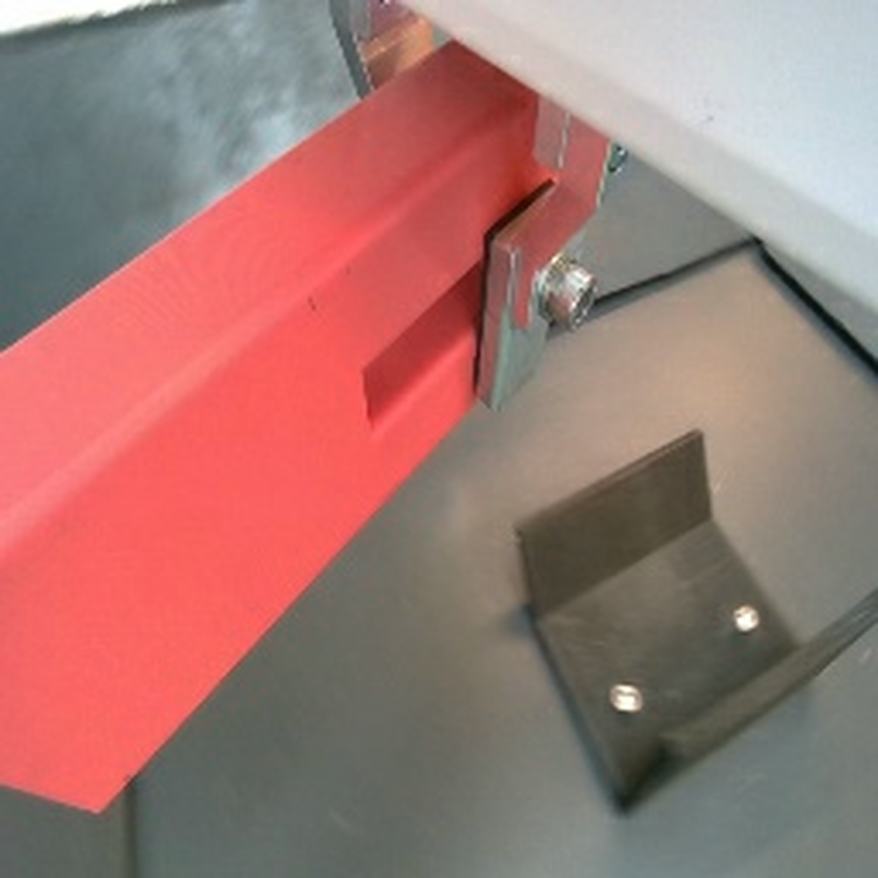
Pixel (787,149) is 0.239 m above the table.
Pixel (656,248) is 0.016 m above the table.
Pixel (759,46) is 0.243 m above the table.
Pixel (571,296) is 0.191 m above the table.
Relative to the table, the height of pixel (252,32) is 0.136 m.
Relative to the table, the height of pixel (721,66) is 0.241 m.
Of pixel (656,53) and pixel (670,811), pixel (656,53) is higher.
